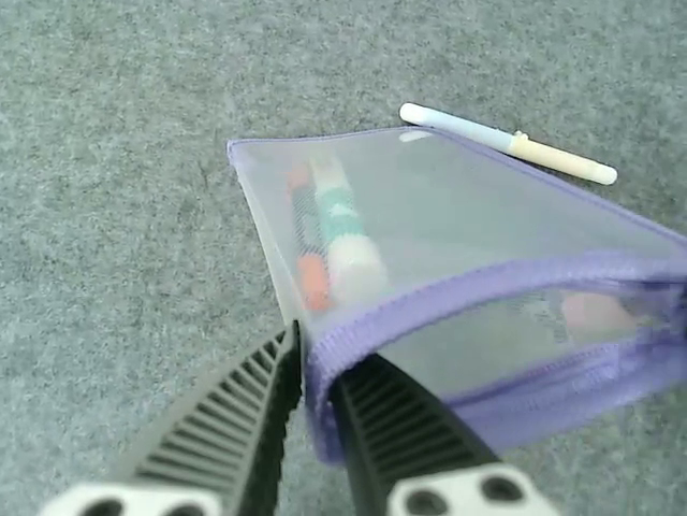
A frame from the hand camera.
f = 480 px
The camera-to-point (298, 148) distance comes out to 278 mm.
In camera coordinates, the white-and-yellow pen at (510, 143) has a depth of 302 mm.
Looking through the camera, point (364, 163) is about 259 mm away.
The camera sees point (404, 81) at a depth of 312 mm.
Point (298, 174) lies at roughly 242 mm from the camera.
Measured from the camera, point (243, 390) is 103 mm away.
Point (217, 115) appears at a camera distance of 296 mm.
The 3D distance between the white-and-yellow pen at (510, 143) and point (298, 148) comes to 132 mm.
